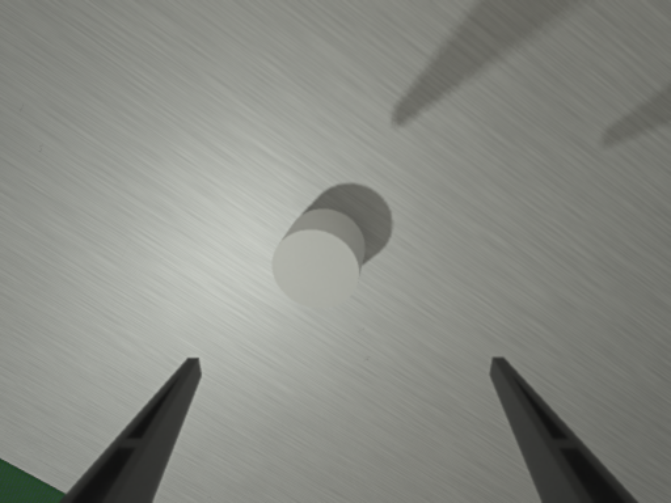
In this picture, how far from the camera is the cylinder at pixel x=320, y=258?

Approx. 173 mm

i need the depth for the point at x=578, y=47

Approx. 148 mm

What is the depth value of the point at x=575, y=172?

Approx. 166 mm

